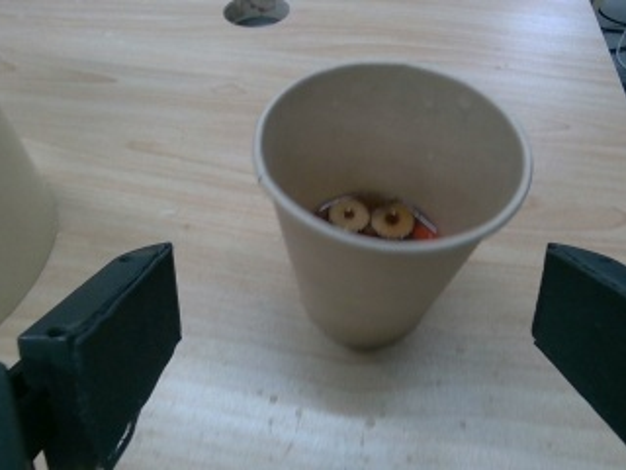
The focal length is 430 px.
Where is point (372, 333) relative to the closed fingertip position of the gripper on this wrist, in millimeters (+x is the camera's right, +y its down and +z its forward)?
(10, 28, 36)

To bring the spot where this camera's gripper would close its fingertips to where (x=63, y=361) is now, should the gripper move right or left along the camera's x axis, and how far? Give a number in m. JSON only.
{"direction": "left", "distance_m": 0.046}

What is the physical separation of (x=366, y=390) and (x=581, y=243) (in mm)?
121

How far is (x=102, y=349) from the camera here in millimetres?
66

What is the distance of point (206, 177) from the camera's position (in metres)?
0.22

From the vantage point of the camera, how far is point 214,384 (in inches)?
6.19

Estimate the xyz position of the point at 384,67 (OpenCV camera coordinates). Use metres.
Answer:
(0.023, -0.054, 0.137)

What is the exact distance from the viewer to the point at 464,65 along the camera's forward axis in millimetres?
276

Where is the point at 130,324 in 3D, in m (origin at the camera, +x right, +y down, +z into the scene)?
(-0.032, 0.015, 0.074)

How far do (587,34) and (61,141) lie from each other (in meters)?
0.35

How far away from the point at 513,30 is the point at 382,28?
94 millimetres

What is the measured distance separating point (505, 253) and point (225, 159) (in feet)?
0.48

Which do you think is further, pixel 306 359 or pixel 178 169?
pixel 178 169

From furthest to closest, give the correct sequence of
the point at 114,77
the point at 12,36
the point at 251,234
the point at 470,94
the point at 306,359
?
the point at 12,36 → the point at 114,77 → the point at 251,234 → the point at 306,359 → the point at 470,94

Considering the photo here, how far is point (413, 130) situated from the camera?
0.492ft

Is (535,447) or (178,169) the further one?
(178,169)

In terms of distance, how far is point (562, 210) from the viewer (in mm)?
203

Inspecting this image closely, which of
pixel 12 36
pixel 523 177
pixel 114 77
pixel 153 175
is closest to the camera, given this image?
pixel 523 177

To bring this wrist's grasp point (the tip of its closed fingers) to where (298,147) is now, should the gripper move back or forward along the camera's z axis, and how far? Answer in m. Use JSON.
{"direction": "forward", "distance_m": 0.031}

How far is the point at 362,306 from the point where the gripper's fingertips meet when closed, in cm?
2.1

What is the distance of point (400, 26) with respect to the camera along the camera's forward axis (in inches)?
12.00

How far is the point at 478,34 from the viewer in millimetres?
298

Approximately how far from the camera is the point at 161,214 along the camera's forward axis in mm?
205

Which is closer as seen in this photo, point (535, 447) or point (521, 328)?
point (535, 447)

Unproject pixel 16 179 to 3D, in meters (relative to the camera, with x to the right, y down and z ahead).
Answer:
(-0.120, -0.023, 0.173)

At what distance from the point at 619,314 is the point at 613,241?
0.496 feet

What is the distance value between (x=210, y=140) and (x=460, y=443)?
0.19 metres
